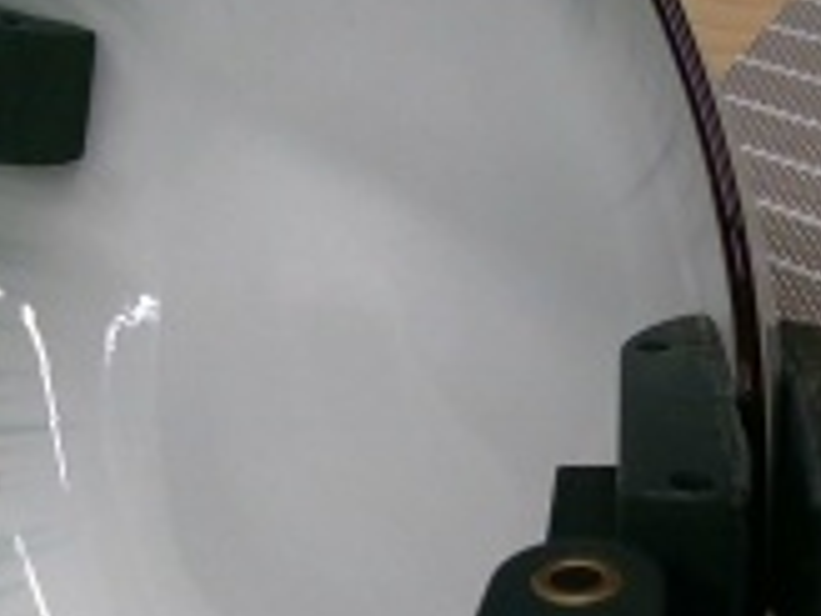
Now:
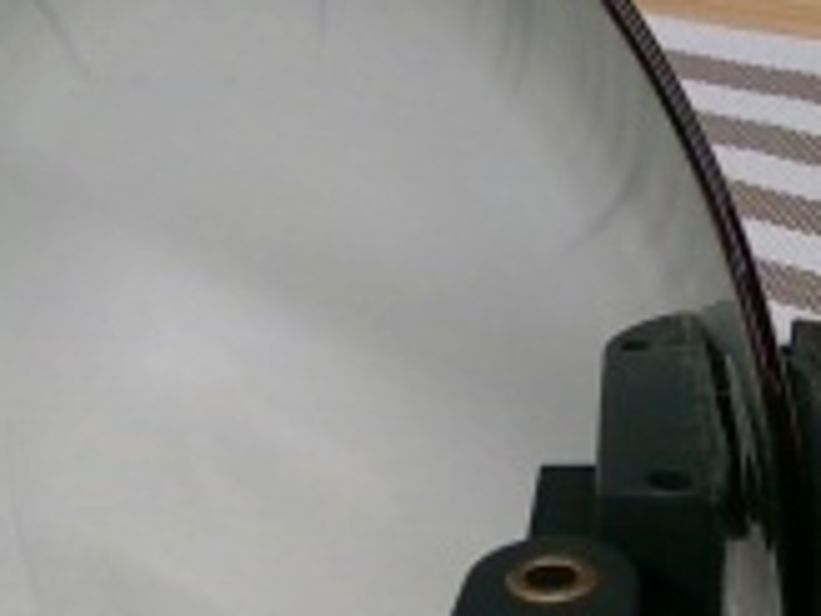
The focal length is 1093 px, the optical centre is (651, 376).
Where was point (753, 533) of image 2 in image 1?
moved
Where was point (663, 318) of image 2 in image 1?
moved
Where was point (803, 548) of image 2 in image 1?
on the gripper
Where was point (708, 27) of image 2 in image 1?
out of view
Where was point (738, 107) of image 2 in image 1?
out of view
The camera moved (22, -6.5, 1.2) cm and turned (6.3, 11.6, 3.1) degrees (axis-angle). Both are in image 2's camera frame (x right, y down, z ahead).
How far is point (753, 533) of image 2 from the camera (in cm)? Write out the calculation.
Same point in image 1: it moved, so can't triangulate
Depth by eye ≈ 9.3 cm
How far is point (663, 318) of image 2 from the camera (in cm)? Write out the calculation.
Same point in image 1: it moved, so can't triangulate
Depth by eye ≈ 10.7 cm
